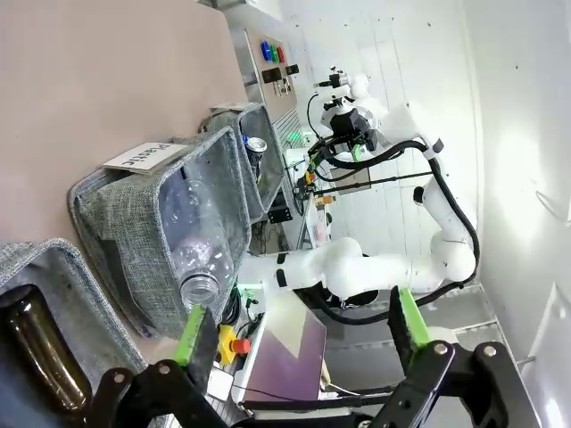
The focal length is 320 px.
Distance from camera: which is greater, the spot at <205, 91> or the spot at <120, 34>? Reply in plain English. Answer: Of the spot at <205, 91> and the spot at <120, 34>, the one sitting further away is the spot at <205, 91>.
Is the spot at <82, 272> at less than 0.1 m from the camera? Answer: no
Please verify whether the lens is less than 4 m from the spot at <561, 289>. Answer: yes
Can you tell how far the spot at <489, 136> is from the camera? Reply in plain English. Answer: The spot at <489, 136> lies at roughly 2.77 m from the camera.
